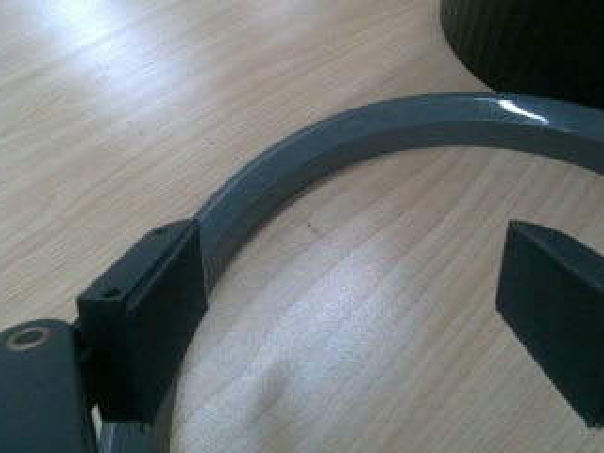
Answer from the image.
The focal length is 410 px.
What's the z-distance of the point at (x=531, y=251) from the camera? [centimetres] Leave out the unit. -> 8.6
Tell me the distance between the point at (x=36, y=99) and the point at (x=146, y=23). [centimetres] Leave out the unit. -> 8.6
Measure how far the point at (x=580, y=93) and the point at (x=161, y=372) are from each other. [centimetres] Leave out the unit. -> 20.4
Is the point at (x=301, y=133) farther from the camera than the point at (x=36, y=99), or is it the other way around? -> point at (x=36, y=99)
